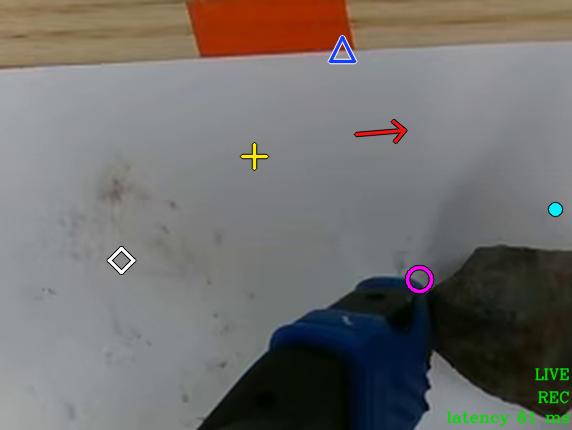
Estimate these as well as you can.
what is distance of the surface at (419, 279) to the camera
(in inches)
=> roughly 4.7 in
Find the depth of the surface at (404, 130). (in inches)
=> roughly 4.4 in
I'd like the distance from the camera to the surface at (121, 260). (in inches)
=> roughly 5.0 in
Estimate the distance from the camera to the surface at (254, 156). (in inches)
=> roughly 4.6 in
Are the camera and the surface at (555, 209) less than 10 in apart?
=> yes
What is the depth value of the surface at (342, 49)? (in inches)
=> roughly 4.3 in
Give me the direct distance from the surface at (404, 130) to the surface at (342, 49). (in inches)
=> roughly 0.5 in
